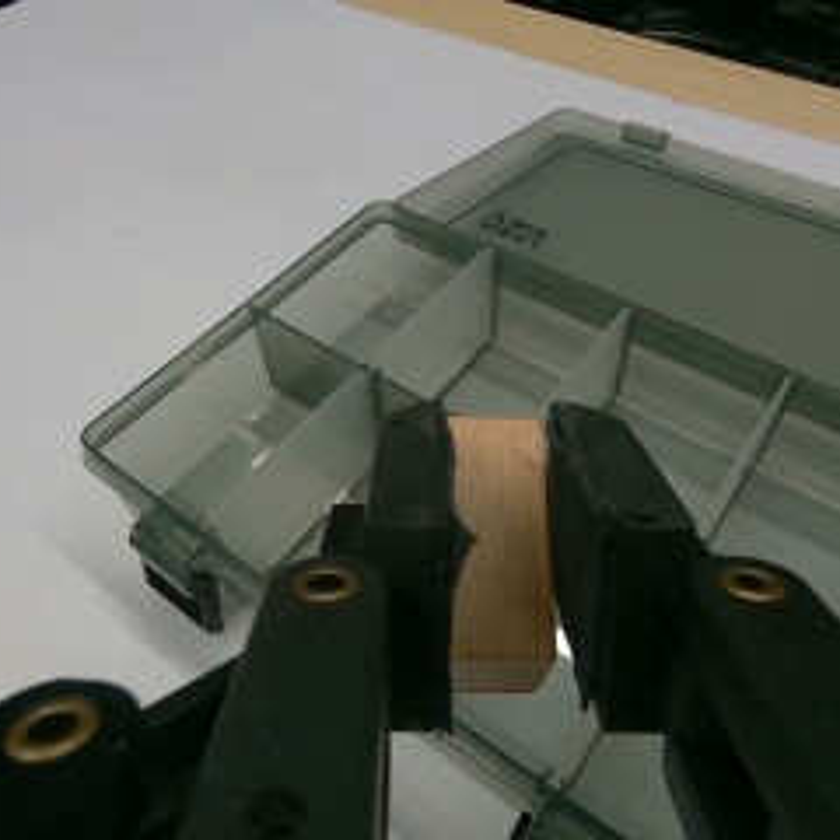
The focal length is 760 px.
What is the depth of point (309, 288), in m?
0.249
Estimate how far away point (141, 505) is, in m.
0.191
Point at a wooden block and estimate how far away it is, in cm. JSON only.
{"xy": [502, 649], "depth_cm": 8.7}
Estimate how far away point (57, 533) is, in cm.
23.0
